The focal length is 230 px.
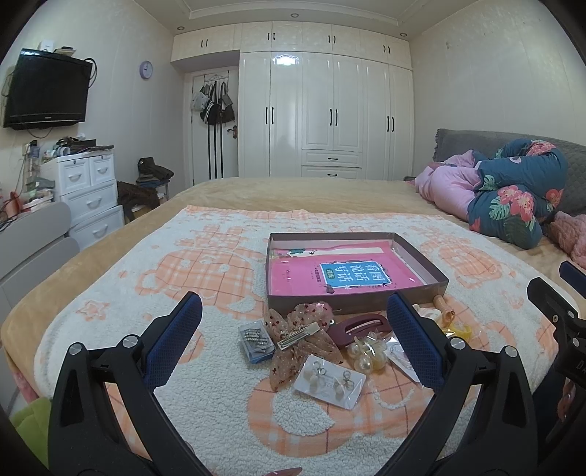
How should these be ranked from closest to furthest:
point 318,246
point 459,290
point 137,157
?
point 459,290, point 318,246, point 137,157

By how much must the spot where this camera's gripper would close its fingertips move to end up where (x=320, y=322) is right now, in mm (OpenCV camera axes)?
(35, 75, 132)

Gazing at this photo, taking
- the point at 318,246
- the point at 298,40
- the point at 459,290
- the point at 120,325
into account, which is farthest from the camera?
the point at 298,40

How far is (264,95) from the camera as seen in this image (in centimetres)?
241.1

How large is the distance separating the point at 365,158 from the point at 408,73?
152.0 cm

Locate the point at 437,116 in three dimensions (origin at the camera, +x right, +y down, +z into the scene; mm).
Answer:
(1734, -1402, 2030)

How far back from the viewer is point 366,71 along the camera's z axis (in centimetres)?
230.8

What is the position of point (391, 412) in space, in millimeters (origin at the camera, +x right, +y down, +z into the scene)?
(94, 171, 148)

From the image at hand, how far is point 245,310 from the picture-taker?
0.310 metres

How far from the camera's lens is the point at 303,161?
2.742 meters

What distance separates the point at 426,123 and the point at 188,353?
3.171 m

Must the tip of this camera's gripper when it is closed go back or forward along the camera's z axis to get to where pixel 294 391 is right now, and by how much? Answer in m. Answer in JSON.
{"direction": "forward", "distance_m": 0.052}

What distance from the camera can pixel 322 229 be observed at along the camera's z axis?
62.0 centimetres

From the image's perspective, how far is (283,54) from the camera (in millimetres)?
2204

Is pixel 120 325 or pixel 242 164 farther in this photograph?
pixel 242 164

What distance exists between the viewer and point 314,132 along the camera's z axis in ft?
8.585

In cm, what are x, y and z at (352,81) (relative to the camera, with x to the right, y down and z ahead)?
(77.8, -195.4, 236.7)

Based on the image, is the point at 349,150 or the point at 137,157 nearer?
the point at 137,157

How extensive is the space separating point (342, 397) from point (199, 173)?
3.578 metres

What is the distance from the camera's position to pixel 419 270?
0.401 m

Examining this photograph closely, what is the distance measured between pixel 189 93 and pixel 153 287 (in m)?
3.559

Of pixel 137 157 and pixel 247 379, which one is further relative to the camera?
pixel 137 157

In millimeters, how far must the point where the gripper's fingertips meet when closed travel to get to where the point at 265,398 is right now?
135

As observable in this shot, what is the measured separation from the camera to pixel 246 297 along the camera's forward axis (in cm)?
33.7

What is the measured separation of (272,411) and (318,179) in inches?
65.41

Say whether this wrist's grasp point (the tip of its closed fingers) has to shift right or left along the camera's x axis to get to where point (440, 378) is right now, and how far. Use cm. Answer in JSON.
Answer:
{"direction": "right", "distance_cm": 4.9}

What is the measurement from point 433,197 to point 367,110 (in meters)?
2.081
